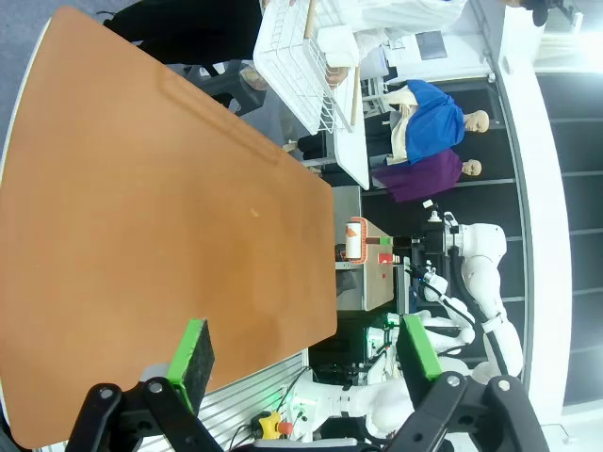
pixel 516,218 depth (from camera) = 340.2 cm.
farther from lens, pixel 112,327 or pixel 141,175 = Pixel 141,175.
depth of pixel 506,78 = 343.7 cm.
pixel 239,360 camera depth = 68.4 cm.
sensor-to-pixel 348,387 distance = 110.6 cm.
